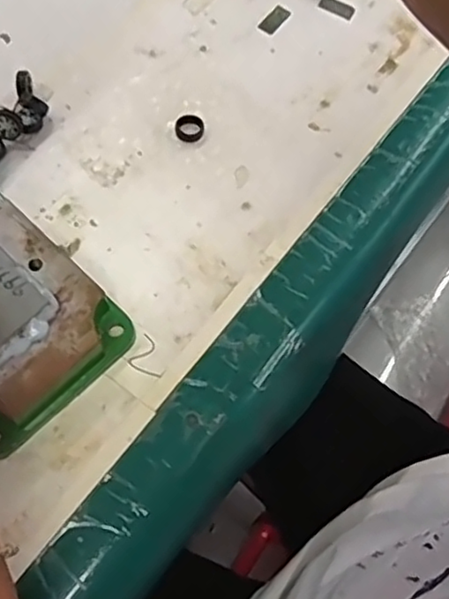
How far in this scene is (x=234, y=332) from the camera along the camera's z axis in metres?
0.404

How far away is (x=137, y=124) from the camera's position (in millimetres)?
463

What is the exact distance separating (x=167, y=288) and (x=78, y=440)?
110 mm

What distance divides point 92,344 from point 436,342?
102.3cm

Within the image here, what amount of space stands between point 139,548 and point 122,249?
188mm

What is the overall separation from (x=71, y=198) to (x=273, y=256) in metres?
0.141

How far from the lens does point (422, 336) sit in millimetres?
1260

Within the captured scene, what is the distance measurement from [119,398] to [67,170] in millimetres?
168

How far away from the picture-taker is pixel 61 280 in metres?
0.378

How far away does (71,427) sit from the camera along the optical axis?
1.224 feet

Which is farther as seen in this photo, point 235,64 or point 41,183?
point 235,64

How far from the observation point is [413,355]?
1239 mm

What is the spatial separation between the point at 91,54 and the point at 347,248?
23.8 centimetres

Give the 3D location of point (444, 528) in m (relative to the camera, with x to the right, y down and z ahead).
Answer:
(0.109, 0.114, 0.318)

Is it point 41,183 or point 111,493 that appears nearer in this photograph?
point 111,493

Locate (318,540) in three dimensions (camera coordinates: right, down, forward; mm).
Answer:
(72, 186, 489)

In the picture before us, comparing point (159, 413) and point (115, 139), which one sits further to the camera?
point (115, 139)

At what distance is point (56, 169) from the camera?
44.8 centimetres

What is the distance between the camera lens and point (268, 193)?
1.465 ft

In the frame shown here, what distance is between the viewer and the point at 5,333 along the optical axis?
35.6cm

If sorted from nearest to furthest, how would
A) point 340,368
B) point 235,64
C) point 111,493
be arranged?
point 111,493, point 235,64, point 340,368

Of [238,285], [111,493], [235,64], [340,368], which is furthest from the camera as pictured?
[340,368]

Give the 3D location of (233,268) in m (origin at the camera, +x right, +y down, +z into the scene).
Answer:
(0.005, -0.019, 0.422)
